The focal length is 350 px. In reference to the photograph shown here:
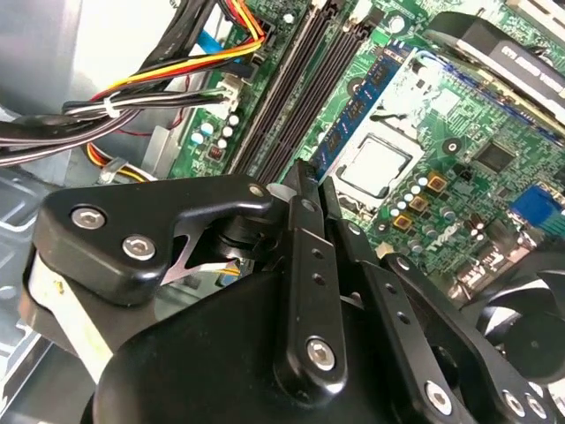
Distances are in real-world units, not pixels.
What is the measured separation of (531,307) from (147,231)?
21.7cm

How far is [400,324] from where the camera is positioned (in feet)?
0.269

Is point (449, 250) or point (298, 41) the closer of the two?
point (298, 41)

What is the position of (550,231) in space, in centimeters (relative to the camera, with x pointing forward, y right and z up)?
(22.4, 17.4, -1.5)

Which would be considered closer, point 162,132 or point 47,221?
point 47,221

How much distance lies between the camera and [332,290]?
85 mm

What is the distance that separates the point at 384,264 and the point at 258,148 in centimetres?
13.4

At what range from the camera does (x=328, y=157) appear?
0.164 m

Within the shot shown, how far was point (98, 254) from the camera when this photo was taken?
0.068 metres

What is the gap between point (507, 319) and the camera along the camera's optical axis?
21.8 centimetres

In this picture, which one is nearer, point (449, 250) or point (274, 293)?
point (274, 293)

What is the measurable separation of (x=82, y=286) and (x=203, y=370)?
0.107 feet

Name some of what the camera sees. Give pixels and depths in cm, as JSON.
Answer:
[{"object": "processor socket", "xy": [375, 162], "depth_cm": 23.0}]

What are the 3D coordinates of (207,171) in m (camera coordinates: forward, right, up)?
(0.247, -0.052, 0.026)

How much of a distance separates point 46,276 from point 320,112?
0.179 metres

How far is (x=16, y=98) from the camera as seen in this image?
23.9 centimetres

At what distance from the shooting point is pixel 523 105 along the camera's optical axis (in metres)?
0.141

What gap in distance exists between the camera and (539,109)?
143 mm
